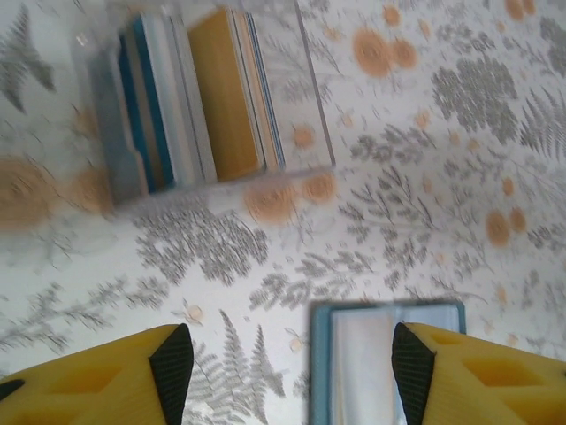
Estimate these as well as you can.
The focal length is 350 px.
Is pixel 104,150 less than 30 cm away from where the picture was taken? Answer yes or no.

yes

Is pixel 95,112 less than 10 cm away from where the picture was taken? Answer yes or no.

no

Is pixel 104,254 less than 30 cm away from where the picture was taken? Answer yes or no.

yes

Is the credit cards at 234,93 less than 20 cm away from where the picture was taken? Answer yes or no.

yes

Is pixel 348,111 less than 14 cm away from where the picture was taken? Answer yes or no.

no

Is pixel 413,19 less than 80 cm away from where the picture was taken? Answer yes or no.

yes

